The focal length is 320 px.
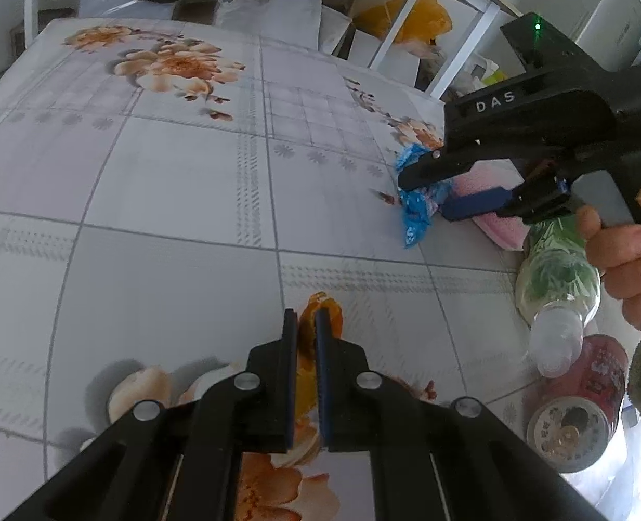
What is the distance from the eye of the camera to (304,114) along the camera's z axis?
0.240 metres

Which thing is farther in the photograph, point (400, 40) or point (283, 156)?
point (400, 40)

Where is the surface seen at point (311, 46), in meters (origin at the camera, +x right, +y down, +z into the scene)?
(-0.023, -0.773, 0.972)

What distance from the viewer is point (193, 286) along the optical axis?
12.6 centimetres

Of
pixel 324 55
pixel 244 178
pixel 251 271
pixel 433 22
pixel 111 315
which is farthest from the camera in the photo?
pixel 433 22

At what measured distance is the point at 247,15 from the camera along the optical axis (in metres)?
0.764

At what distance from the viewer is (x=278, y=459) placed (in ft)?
0.334

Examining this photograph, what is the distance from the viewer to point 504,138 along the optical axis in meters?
0.120

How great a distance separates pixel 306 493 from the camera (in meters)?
0.097

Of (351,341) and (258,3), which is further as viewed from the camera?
(258,3)

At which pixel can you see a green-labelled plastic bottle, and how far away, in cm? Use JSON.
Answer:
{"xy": [556, 278], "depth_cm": 18.2}

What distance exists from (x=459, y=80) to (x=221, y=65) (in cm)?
138.1

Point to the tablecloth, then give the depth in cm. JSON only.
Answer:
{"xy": [145, 205], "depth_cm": 13.7}

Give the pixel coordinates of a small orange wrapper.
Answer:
(333, 309)

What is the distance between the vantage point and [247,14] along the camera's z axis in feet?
2.477

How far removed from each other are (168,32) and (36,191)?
0.263 meters

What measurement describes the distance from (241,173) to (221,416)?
0.460ft

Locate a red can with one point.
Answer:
(581, 403)

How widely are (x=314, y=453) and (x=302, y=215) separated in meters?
0.121

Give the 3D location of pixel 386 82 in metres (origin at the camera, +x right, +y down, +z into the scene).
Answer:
(0.089, -0.230, 0.367)

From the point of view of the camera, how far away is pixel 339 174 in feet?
0.692

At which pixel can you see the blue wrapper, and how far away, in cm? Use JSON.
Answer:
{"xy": [420, 216], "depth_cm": 20.3}
